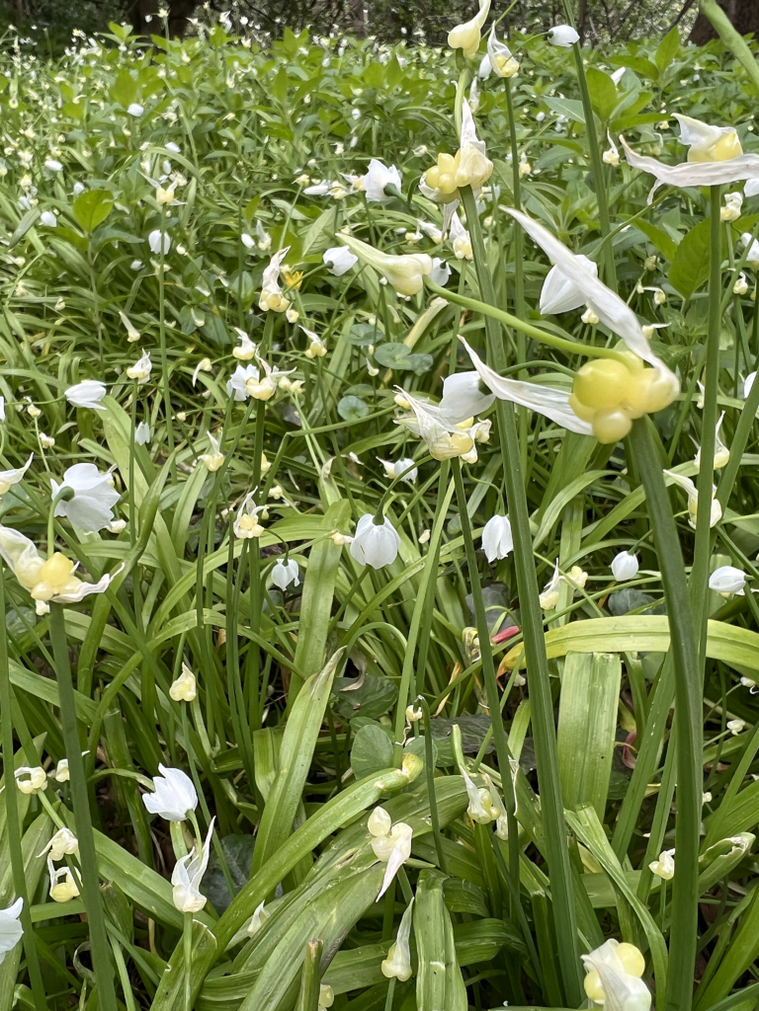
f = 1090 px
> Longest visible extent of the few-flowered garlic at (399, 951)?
around 1.9 centimeters
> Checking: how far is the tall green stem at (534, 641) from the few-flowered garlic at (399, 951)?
around 8.5 centimeters
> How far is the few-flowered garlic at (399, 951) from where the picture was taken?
around 25.6 centimeters
